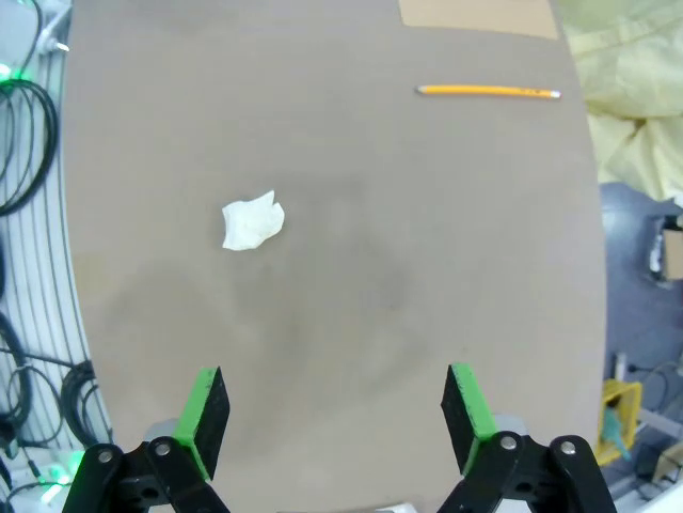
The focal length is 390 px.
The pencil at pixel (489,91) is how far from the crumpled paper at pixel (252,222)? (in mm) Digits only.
275

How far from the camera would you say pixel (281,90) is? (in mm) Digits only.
341

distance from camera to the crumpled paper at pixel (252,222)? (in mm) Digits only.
322

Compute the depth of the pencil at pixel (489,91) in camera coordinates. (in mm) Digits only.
359

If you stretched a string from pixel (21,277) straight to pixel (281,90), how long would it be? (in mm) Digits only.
482

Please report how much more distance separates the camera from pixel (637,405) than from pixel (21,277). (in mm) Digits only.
812

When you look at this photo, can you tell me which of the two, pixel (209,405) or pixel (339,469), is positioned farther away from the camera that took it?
pixel (339,469)

